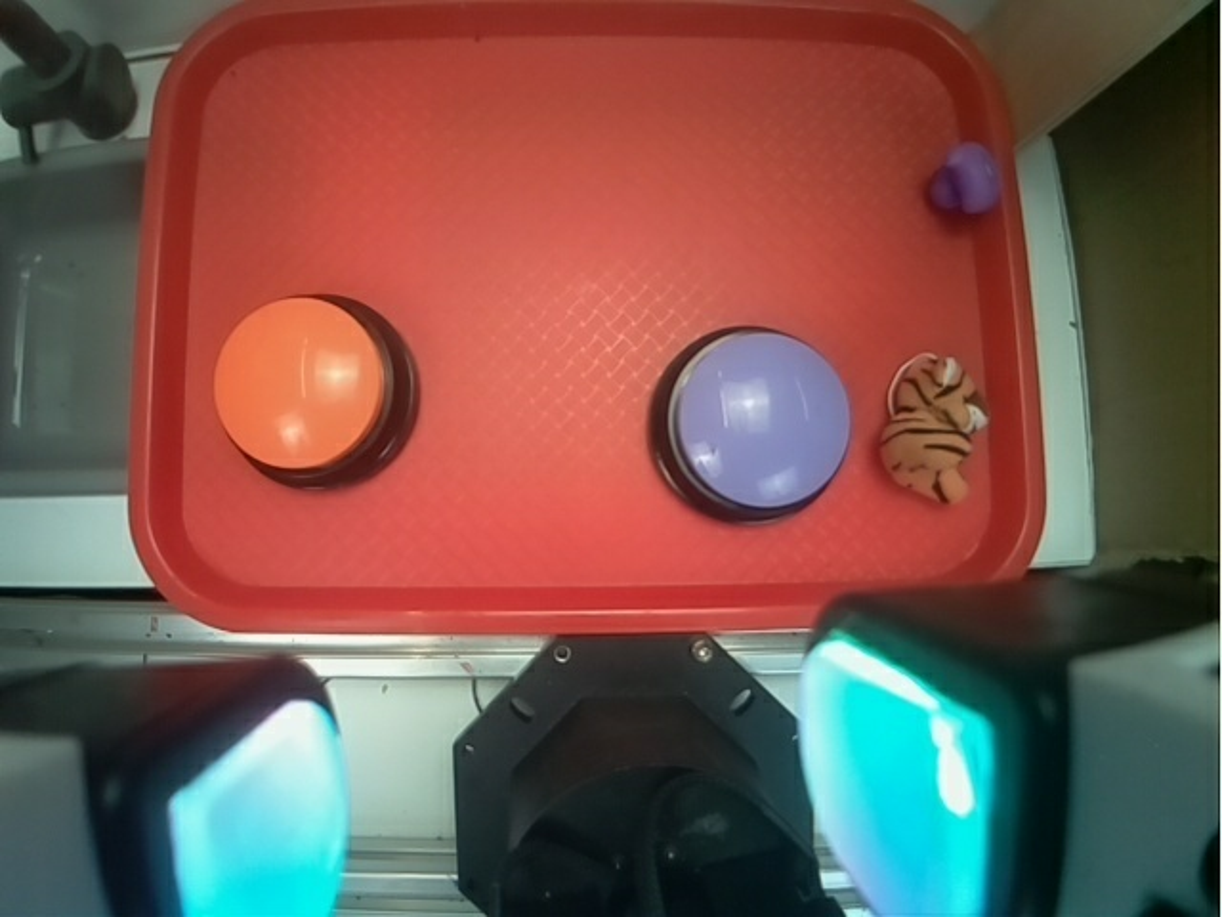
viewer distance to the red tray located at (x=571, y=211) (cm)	29.5
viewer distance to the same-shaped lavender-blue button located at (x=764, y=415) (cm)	25.4
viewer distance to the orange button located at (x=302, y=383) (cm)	24.8
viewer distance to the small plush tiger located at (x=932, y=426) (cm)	27.7
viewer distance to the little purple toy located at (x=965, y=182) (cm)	27.9
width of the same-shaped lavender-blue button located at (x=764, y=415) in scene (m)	0.080
